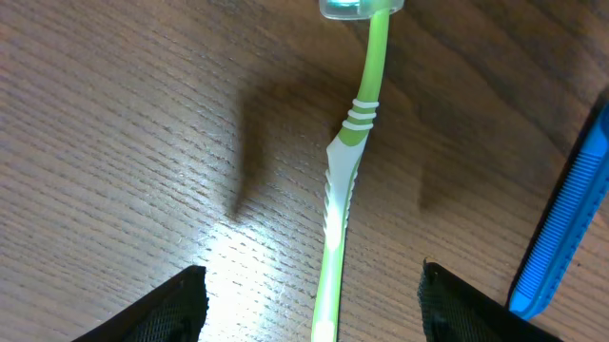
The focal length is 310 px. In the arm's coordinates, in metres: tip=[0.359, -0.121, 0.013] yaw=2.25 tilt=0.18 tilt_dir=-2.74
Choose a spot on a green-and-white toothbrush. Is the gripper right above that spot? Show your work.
Green-and-white toothbrush: pixel (345, 148)
Where the gripper would land: (301, 243)
Offset right in the picture ≈ 0.015 m
Offset up in the picture ≈ 0.038 m
Picture right, in the arm's axes = (cos(yaw), sin(yaw)) = (cos(2.25), sin(2.25)) = (-0.628, 0.778)
Picture up, in the arm's axes = (-sin(yaw), cos(yaw)) = (-0.778, -0.628)
Move = offset right × picture right + offset up × picture up = 0.015 × (-0.628, 0.778) + 0.038 × (-0.778, -0.628) = (-0.039, -0.012) m
Goal = tip + move = (0.359, -0.121) + (-0.039, -0.012) = (0.320, -0.133) m
Length of the move = √((-0.039)² + (-0.012)²) = 0.041 m
Lined up (within 0.02 m)? 0.041 ≥ 0.02, so no
